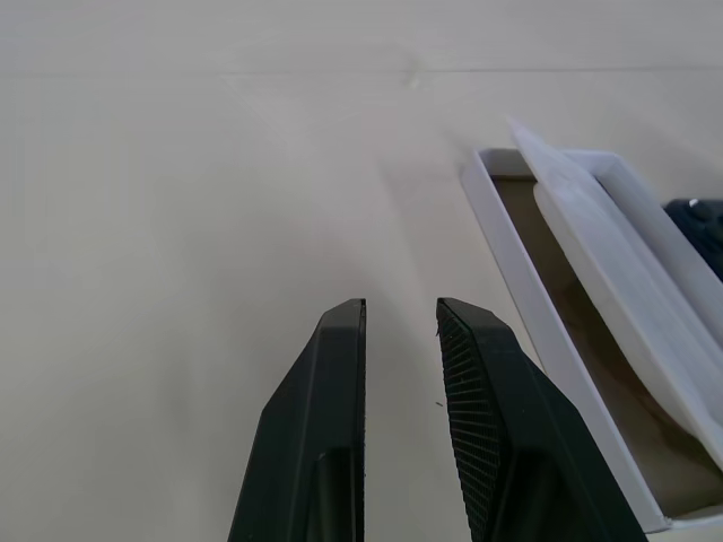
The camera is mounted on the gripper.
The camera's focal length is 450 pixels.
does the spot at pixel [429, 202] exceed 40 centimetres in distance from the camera No.
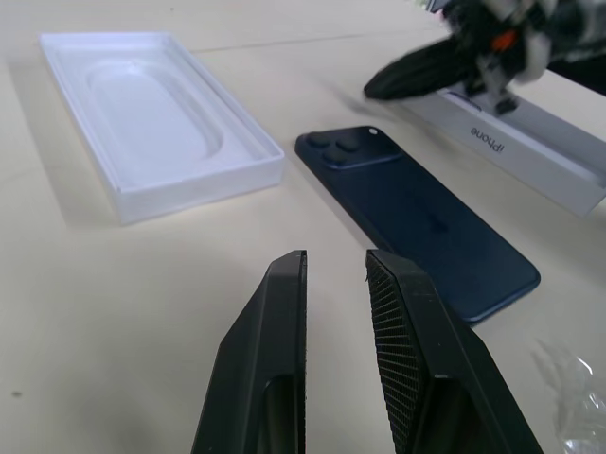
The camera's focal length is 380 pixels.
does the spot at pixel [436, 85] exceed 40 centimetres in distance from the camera No.
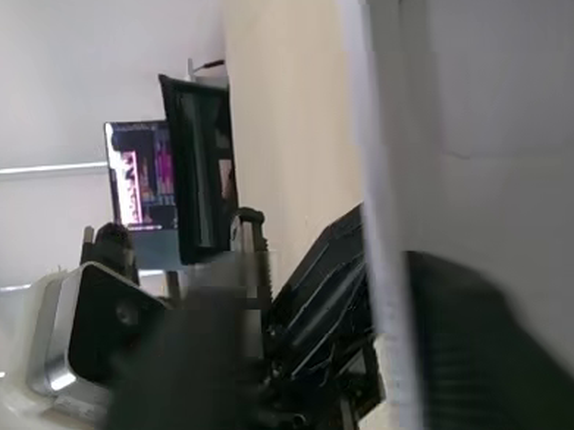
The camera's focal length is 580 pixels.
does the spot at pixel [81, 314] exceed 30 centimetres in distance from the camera No.
